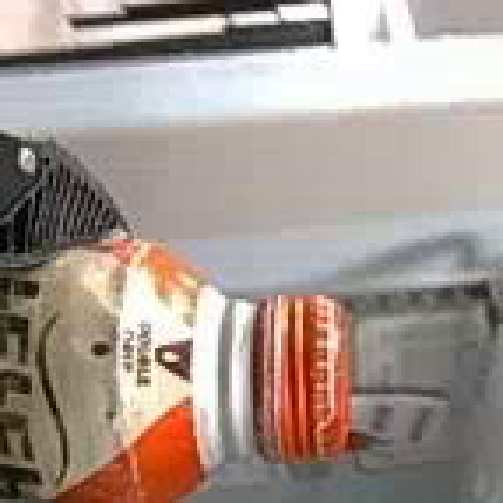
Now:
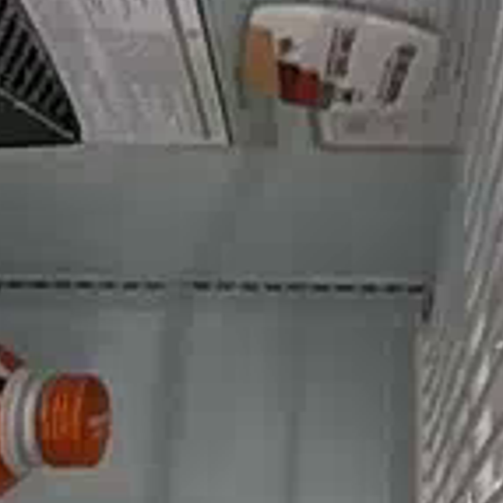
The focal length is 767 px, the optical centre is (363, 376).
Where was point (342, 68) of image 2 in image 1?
[380, 427]
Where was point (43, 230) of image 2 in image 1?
out of view
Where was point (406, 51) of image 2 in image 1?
[427, 412]
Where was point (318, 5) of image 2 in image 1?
[365, 394]
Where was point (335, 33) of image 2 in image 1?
[377, 408]
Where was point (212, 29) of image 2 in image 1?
hidden
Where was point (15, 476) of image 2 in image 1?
out of view
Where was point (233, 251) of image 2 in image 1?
out of view
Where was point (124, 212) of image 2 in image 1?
out of view
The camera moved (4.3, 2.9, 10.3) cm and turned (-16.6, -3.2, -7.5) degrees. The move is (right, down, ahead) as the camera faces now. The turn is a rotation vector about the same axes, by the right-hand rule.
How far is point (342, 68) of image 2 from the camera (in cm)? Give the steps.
Match in image 1: (380, 427)
Lens distortion: small
Corrected for the turn = (380, 427) rotated by (16.6, 3.2, 7.5) degrees = (432, 207)
Shift in y = 207 - 68 = 139 px
Pixels from centre = 207 - 376 = -169 px
Depth = (focal length * move down - pixels from centre * move ahead) / shift = (767 * 2.9 - (-169) * 10.3) / 139 = (2224.3 - (-1740.7)) / 139 = 3965 / 139 = 28.5 cm
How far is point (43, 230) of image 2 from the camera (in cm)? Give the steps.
Match in image 1: out of view, so can't triangulate
Depth ≈ 40.1 cm
